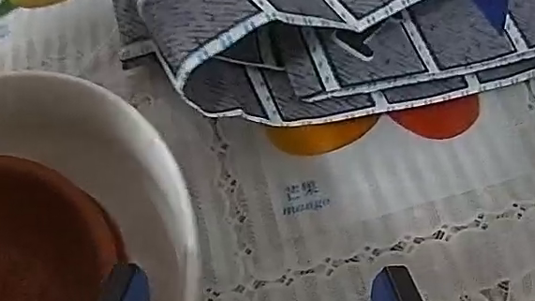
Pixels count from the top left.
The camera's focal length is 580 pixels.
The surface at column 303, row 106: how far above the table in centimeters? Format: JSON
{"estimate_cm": 2}

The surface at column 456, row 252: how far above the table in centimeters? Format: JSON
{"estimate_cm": 0}

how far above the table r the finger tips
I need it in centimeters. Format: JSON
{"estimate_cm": 5}

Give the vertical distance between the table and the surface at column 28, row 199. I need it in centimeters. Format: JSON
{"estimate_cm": 4}

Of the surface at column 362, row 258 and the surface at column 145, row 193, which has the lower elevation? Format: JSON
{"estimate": "surface at column 362, row 258"}

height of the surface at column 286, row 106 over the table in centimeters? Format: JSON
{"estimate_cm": 2}

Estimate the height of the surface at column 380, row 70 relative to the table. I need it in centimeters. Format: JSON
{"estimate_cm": 2}

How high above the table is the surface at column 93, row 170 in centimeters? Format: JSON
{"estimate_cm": 4}

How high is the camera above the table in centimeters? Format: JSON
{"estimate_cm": 18}

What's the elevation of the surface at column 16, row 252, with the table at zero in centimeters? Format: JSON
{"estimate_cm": 4}

